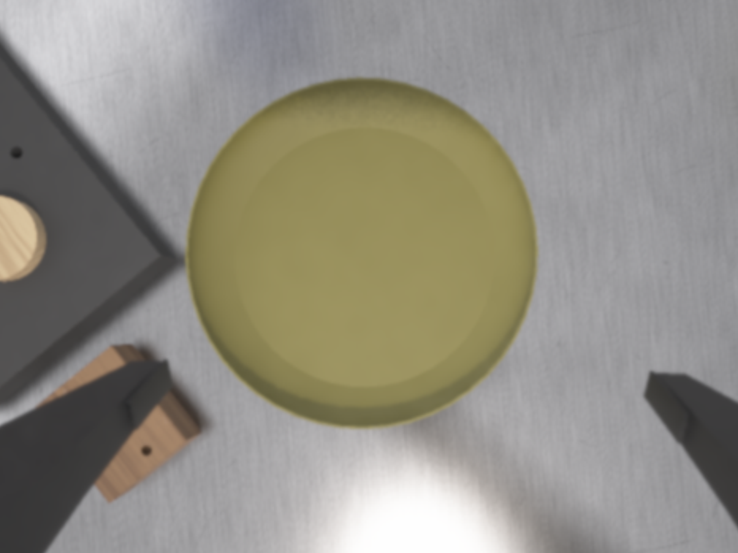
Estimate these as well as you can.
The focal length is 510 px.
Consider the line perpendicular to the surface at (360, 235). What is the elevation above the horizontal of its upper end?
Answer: 90°
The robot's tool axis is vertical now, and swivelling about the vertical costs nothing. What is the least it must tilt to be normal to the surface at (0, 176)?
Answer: 0°
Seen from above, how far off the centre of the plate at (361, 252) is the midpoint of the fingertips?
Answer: 55mm
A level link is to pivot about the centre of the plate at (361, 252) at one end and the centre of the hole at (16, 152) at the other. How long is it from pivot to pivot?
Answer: 188mm
